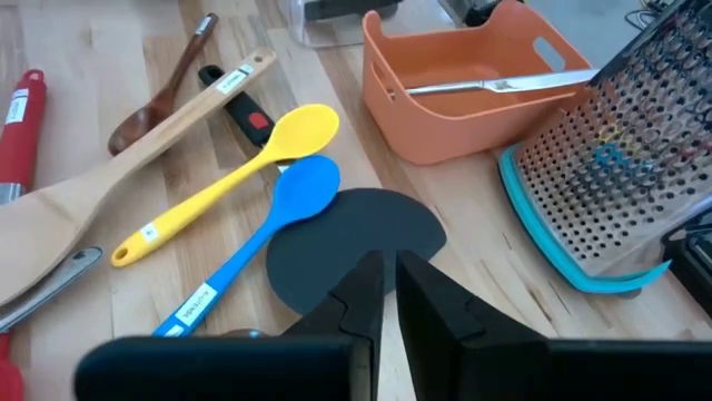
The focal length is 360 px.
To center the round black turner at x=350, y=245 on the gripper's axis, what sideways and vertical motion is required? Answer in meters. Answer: It's 0.015 m to the left and 0.066 m down.
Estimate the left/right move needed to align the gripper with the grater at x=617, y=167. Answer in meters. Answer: Roughly 0.167 m to the right.
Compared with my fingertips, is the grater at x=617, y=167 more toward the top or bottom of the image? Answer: The grater at x=617, y=167 is nearer the top of the image than the fingertips.
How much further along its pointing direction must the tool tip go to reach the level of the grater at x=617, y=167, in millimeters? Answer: 142 mm from the fingertips.
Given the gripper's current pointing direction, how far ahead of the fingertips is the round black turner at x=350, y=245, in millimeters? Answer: 138 mm along the approach axis.
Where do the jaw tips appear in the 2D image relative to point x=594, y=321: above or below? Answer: The jaw tips appear above point x=594, y=321 in the 2D image.
